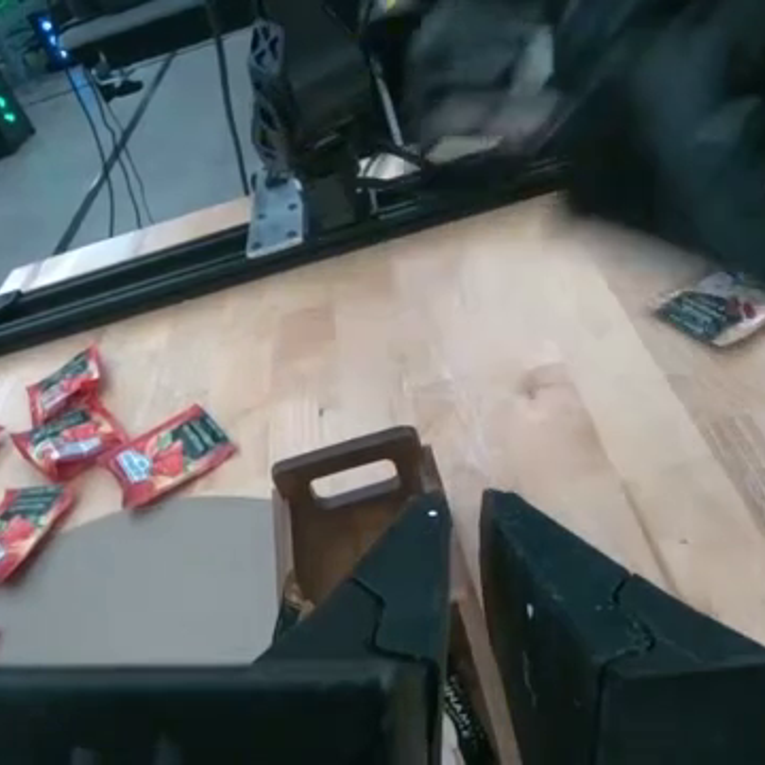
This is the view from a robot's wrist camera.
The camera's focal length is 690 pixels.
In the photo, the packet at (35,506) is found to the left of the gripper.
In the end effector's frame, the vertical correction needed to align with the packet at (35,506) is 0.16 m down.
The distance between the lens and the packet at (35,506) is 0.44 m.
